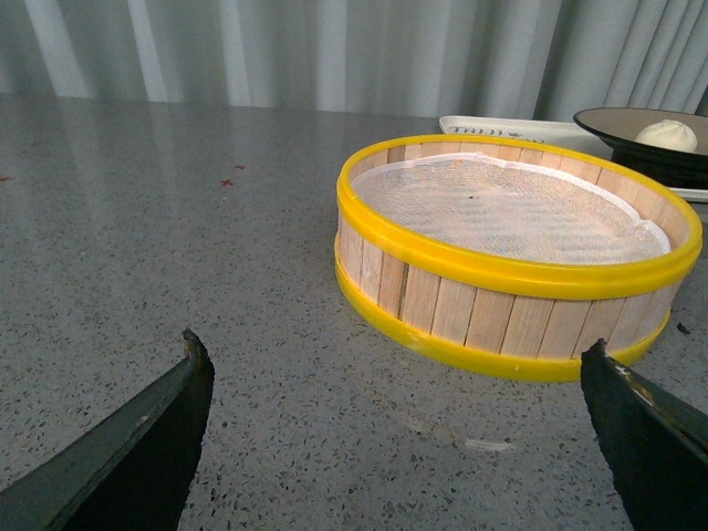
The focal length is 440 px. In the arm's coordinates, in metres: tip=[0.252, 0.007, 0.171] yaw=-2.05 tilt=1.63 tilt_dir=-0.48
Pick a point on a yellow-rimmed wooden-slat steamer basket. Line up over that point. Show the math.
Yellow-rimmed wooden-slat steamer basket: pixel (520, 267)
Going straight down, the gripper lands: below the picture
Error right in the picture ≈ 0.066 m
Error up in the picture ≈ 0.093 m
Picture right, in the arm's axes = (cos(yaw), sin(yaw)) = (cos(-2.05), sin(-2.05)) = (-0.461, -0.887)
Picture up, in the arm's axes = (-sin(yaw), cos(yaw)) = (0.887, -0.461)
Move = error right * picture right + error up * picture up = 0.066 * (-0.461, -0.887) + 0.093 * (0.887, -0.461) = (0.052, -0.101) m
New position = tip + move = (0.252, 0.007) + (0.052, -0.101) = (0.304, -0.094) m
Length of the move = sqrt(0.052^2 + (-0.101)^2) = 0.114 m
Lined up before moving (within 0.02 m)? 0.114 >= 0.02, so no
